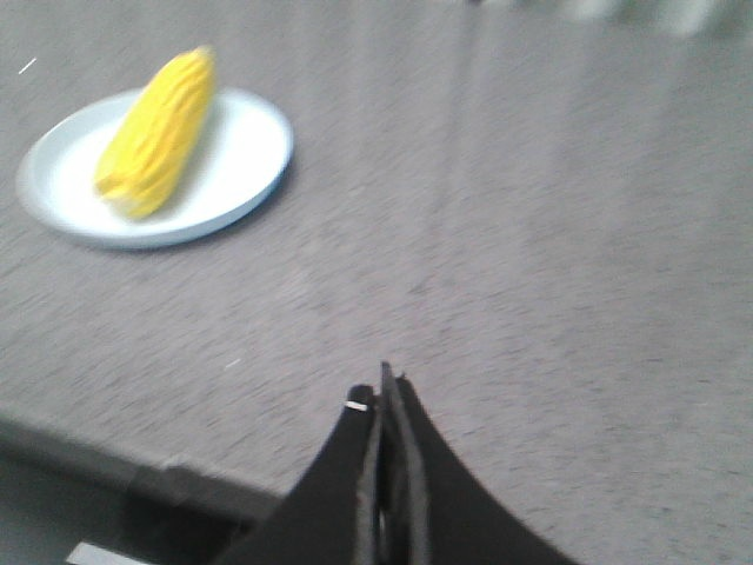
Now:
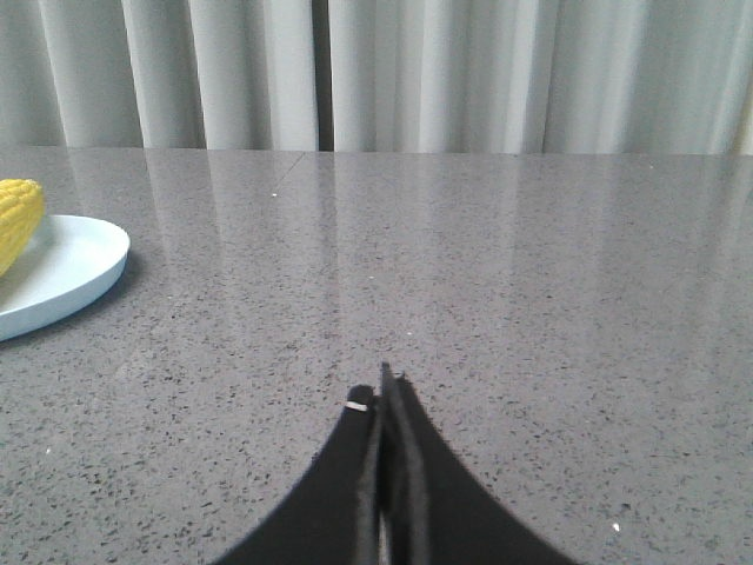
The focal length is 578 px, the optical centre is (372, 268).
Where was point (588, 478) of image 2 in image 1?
[643, 483]
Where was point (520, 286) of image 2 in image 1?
[642, 251]
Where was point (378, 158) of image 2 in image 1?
[532, 21]
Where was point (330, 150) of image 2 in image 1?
[478, 2]
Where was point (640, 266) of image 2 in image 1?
out of view
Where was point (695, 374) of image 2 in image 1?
out of view
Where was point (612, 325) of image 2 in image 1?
[719, 319]
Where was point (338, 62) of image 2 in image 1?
out of view
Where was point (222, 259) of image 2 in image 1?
[363, 166]
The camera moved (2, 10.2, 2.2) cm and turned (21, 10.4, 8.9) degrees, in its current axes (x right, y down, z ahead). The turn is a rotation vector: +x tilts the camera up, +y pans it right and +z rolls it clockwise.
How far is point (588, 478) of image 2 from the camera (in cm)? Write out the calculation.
Match in image 1: (643, 483)
Lens distortion: small
Without the rotation = (643, 483) rotated by (-21, -10.4, -8.9) degrees = (617, 696)
Shift in y = 696 − 478 = 218 px
Pixels from centre = 696 − 268 = 428 px
Depth = (focal length × move down − pixels from centre × move ahead) ÷ shift = (578 × 10.2 − 428 × 2.2) ÷ 218 = (5895.6 − 941.6) ÷ 218 = 4954 ÷ 218 = 22.7 cm
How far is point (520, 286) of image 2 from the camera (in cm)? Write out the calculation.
Match in image 1: (642, 251)
Lens distortion: small
Without the rotation = (642, 251) rotated by (-21, -10.4, -8.9) degrees = (542, 430)
Shift in y = 430 − 286 = 144 px
Pixels from centre = 430 − 268 = 162 px
Depth = (focal length × move down − pixels from centre × move ahead) ÷ shift = (578 × 10.2 − 162 × 2.2) ÷ 144 = (5895.6 − 356.4) ÷ 144 = 5539.2 ÷ 144 = 38.5 cm
